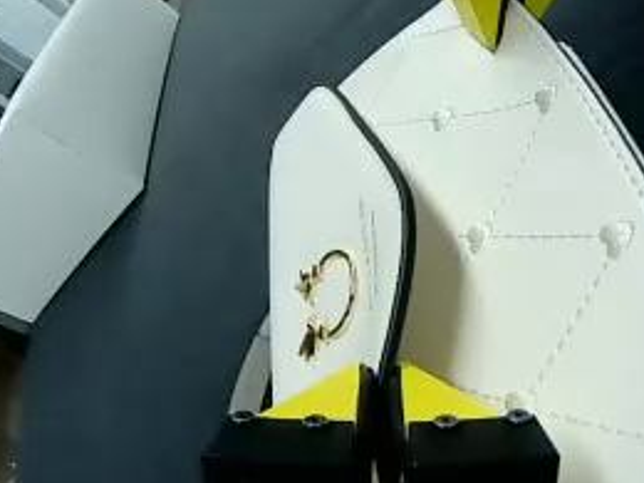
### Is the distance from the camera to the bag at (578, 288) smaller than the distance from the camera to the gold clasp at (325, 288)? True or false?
true

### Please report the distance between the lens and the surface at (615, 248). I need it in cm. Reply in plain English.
The distance between the lens and the surface at (615, 248) is 10.4cm.

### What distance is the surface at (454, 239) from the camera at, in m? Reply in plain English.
Measured from the camera, the surface at (454, 239) is 0.147m away.

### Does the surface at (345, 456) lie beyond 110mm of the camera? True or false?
false

